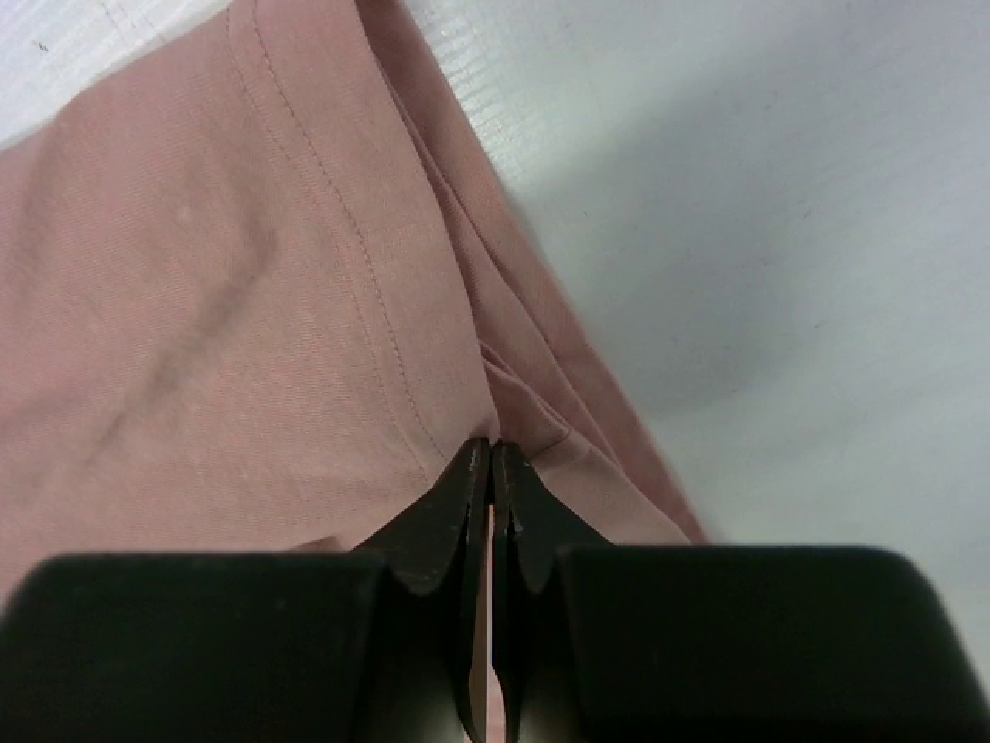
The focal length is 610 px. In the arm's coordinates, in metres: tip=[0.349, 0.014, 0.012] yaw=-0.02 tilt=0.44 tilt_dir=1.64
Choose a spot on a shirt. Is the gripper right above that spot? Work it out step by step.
Shirt: pixel (201, 310)
Where the gripper would land: (491, 435)
Offset right in the image ≈ -0.069 m
Offset up in the image ≈ 0.034 m
Image right, in the arm's axes = (cos(yaw), sin(yaw)) = (cos(-0.02), sin(-0.02)) = (1.000, -0.020)
Image up, in the arm's axes = (-sin(yaw), cos(yaw)) = (0.020, 1.000)
Move = offset right × image right + offset up × image up = -0.069 × (1.000, -0.020) + 0.034 × (0.020, 1.000) = (-0.068, 0.035) m
New position = tip + move = (0.349, 0.014) + (-0.068, 0.035) = (0.281, 0.049) m
Length of the move = √((-0.068)² + 0.035²) = 0.076 m
Lined up (within 0.02 m)? 0.076 ≥ 0.02, so no
